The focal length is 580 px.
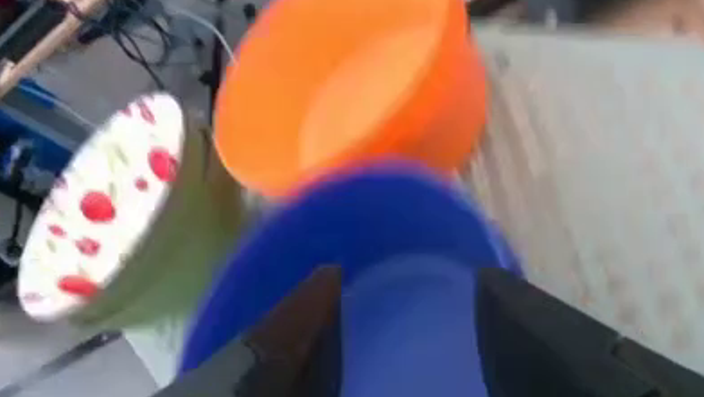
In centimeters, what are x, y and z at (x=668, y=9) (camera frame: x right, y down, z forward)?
(21.3, -12.7, 38.4)

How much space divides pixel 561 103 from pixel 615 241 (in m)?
0.060

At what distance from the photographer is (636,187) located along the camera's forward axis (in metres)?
0.181

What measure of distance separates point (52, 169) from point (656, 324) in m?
3.550

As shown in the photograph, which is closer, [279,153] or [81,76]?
[279,153]

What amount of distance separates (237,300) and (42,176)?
3.317 metres

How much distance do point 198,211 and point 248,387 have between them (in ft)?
0.700

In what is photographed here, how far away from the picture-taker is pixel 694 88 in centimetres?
18.4

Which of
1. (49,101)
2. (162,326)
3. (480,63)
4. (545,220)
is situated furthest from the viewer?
(49,101)

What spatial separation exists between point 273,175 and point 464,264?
0.086m

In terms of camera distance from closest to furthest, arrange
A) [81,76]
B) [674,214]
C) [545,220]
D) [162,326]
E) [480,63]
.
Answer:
[674,214] < [545,220] < [480,63] < [162,326] < [81,76]

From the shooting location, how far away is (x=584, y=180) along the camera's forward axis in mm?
194

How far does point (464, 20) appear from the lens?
21.3 cm

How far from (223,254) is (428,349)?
12.8 cm

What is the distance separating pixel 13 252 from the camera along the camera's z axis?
2.780m

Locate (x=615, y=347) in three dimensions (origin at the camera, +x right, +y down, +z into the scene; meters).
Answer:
(0.032, 0.018, 0.071)

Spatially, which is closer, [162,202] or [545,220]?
[545,220]

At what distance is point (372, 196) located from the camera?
19.9 cm

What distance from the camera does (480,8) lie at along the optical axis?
1.561 feet

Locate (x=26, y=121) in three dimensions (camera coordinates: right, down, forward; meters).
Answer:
(-1.450, -0.343, 2.589)

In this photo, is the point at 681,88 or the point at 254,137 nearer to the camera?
the point at 681,88

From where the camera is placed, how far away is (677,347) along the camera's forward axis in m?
0.153

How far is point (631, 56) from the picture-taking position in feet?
0.668
